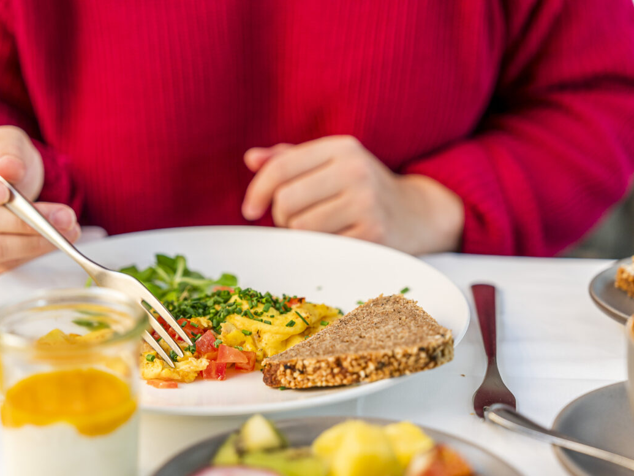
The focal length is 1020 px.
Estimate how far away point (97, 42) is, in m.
0.728
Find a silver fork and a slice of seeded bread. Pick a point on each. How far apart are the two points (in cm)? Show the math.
Silver fork: at (36, 221), depth ≈ 56.8 cm
Slice of seeded bread: at (363, 348), depth ≈ 47.2 cm
Gap in the image plane ≈ 18.3 cm
Depth gap = 56.8 - 47.2 = 9.6 cm
Distance = √(gap in the image plane² + depth gap²) = √(18.3² + 9.6²) = 20.7 cm
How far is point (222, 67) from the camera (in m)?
0.734
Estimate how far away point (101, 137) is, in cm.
74.8
